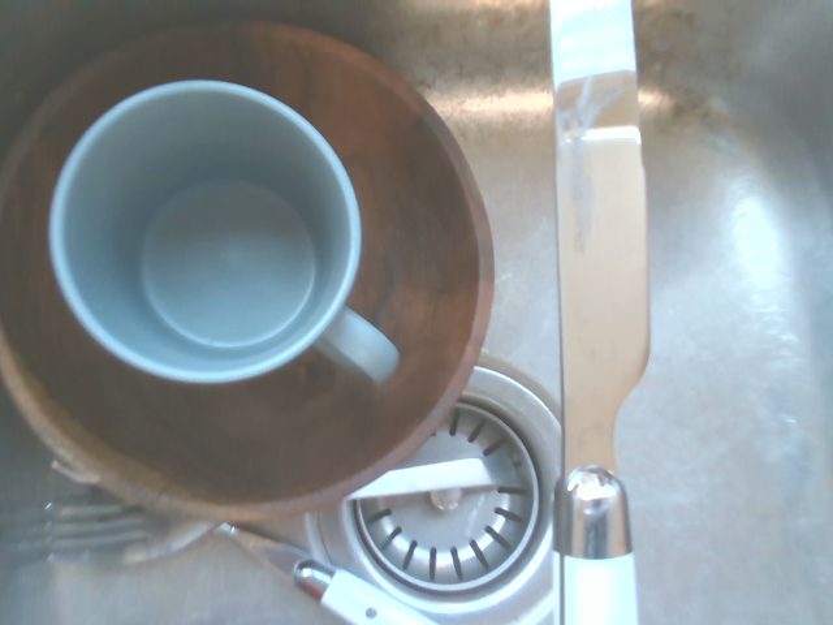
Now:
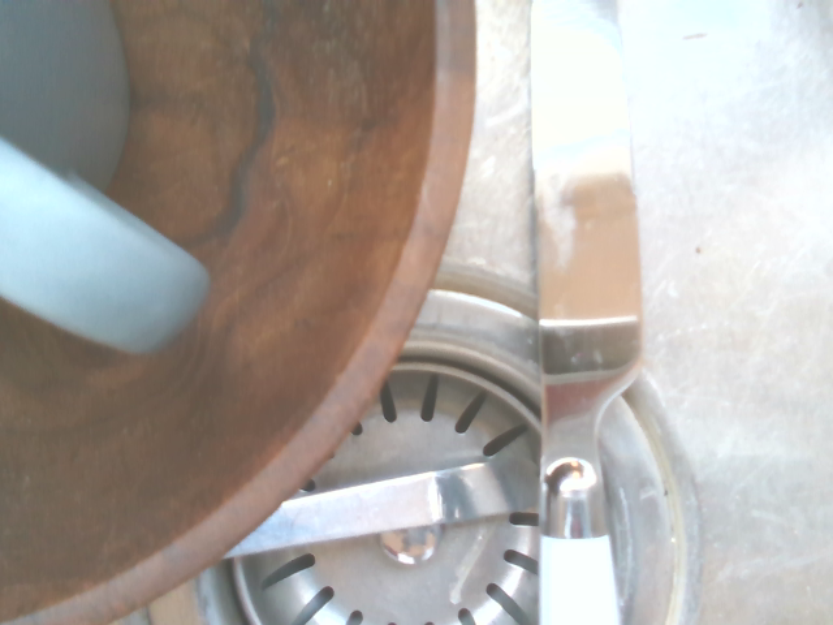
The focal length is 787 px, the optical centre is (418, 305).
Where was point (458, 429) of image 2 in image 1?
[469, 440]
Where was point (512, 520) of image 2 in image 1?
[498, 490]
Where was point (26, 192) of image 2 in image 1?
[363, 332]
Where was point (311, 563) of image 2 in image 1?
[390, 513]
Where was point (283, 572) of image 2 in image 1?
[377, 516]
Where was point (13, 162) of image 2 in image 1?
[359, 322]
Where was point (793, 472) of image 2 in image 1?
[635, 455]
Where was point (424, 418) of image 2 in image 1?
[451, 433]
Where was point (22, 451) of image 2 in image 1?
[278, 436]
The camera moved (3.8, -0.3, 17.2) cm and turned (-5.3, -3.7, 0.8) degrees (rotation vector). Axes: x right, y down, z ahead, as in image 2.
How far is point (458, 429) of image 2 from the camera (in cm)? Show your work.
In image 1: (469, 440)
Lens distortion: small
Without the rotation = (469, 440) rotated by (5.3, 3.7, -0.8) degrees = (521, 366)
Parallax in x = 521 − 458 = 63 px
Pixels from centre = 521 − 418 = 103 px
Depth = (focal length × move right − pixels from centre × move ahead) ÷ parallax = (787 × 3.8 − 103 × 17.2) ÷ 63 = (2990.6 − 1771.6) ÷ 63 = 1219 ÷ 63 = 19.3 cm
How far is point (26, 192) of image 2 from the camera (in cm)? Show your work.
In image 1: (363, 332)
Lens distortion: small
Without the rotation = (363, 332) rotated by (5.3, 3.7, -0.8) degrees = (414, 260)
Parallax in x = 414 − 26 = 388 px
Pixels from centre = 414 − 418 = -4 px
Depth = (focal length × move right − pixels from centre × move ahead) ÷ parallax = (787 × 3.8 − (-4) × 17.2) ÷ 388 = (2990.6 − (-68.8)) ÷ 388 = 3059.4 ÷ 388 = 7.9 cm
